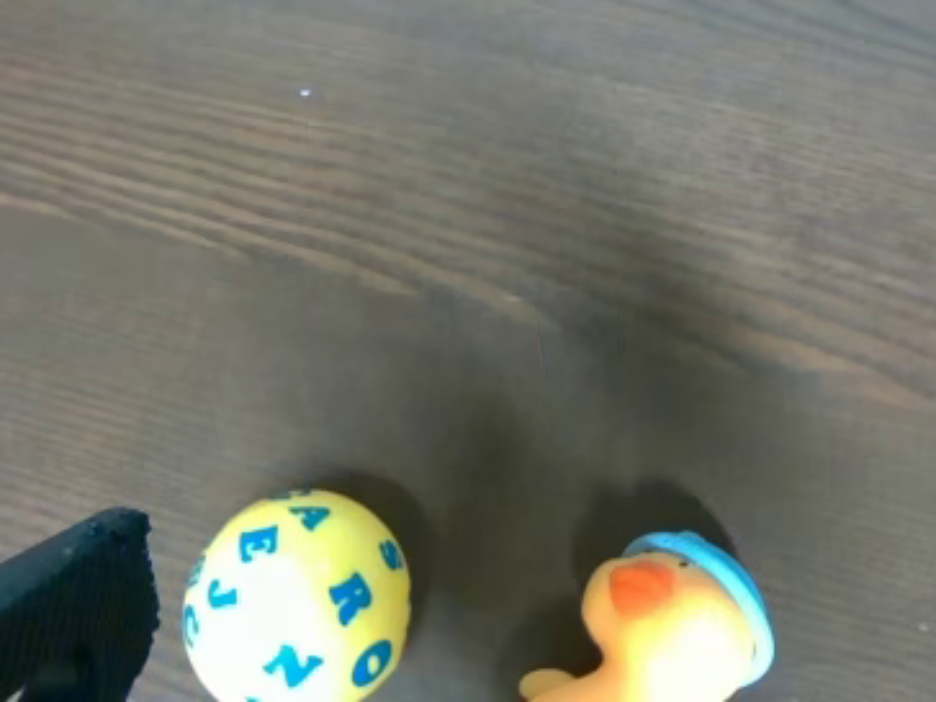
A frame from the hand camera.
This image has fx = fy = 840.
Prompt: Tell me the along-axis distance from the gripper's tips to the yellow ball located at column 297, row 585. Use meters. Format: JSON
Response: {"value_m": 0.095}

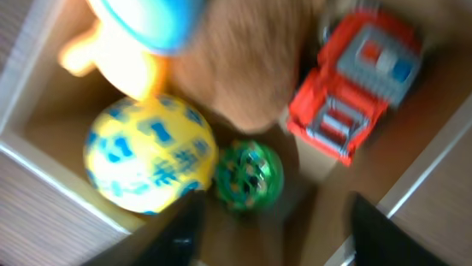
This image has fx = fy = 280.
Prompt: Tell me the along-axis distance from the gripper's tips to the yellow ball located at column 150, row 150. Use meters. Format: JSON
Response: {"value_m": 0.044}

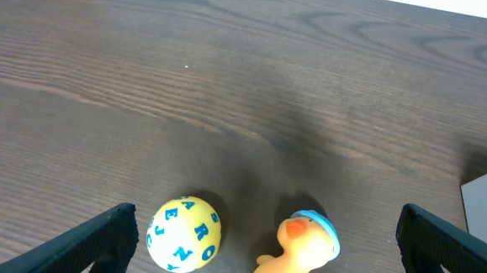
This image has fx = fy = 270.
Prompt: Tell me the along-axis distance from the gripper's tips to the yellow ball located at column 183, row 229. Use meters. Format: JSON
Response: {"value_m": 0.094}

